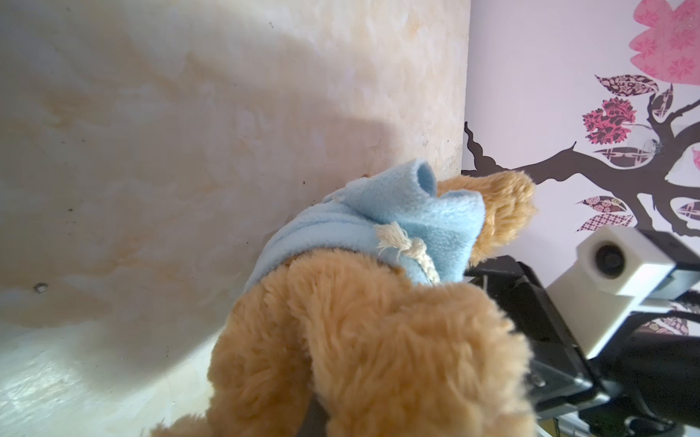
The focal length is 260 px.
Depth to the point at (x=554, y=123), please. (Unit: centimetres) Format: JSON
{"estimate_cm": 56.5}

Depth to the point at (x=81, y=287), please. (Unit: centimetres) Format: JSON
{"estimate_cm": 10.8}

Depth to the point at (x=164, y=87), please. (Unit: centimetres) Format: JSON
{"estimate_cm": 12.1}

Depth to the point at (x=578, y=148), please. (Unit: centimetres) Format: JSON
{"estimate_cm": 55.1}

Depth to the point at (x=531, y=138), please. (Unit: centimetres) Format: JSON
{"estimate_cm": 59.4}

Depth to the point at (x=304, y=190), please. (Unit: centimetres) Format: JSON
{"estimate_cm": 20.3}

